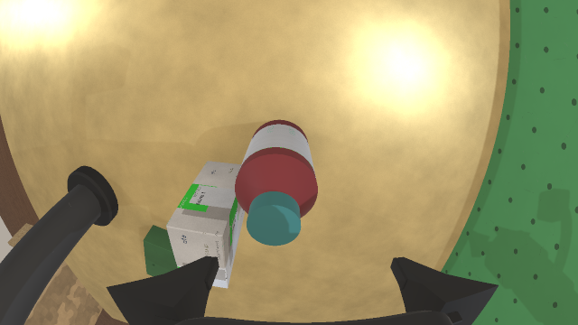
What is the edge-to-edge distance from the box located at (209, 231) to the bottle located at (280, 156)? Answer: 0.4 inches
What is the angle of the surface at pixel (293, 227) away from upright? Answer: 90 degrees
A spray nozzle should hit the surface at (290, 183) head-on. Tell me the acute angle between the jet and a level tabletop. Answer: 34 degrees
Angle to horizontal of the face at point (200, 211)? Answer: 90 degrees
